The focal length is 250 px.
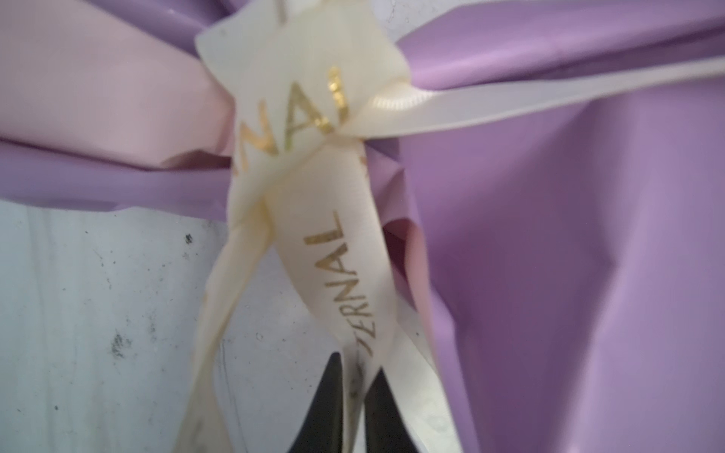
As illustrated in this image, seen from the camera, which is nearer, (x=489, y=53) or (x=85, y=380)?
(x=489, y=53)

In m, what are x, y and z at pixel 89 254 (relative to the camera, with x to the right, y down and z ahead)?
(-0.195, 0.022, 0.188)

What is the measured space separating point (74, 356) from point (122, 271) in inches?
3.43

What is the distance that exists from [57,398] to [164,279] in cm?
15.4

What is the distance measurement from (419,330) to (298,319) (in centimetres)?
6.5

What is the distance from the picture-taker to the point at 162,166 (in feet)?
0.23

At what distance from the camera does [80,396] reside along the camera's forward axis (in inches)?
7.76

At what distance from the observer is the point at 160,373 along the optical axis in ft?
0.56

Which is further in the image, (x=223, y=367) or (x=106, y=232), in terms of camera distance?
(x=106, y=232)

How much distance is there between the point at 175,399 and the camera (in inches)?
6.66

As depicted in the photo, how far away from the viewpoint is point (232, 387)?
155 millimetres

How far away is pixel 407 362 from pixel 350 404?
0.182 feet

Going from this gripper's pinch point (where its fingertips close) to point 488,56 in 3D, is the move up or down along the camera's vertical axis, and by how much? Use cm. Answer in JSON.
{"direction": "up", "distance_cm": 8.9}

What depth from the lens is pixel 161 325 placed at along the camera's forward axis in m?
0.17

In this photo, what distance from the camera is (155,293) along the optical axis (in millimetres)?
171

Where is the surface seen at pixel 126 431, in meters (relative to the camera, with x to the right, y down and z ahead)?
(-0.165, 0.140, 0.184)

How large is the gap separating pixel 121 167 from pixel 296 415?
0.14 metres

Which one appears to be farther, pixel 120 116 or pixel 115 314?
pixel 115 314

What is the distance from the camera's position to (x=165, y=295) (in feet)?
0.55

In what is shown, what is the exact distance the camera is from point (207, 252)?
0.16 metres

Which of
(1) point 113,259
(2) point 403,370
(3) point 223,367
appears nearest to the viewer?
(2) point 403,370

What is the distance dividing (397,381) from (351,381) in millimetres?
59

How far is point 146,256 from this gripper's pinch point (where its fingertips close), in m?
0.16

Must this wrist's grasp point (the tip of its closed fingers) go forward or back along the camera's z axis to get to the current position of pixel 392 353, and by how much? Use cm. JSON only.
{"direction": "forward", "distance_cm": 3.3}

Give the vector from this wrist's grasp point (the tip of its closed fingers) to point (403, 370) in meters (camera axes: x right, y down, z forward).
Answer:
(0.024, 0.017, 0.032)

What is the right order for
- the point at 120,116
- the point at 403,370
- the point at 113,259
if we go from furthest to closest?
1. the point at 113,259
2. the point at 403,370
3. the point at 120,116

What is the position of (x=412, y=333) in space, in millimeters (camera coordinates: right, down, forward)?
(27, 50, 123)
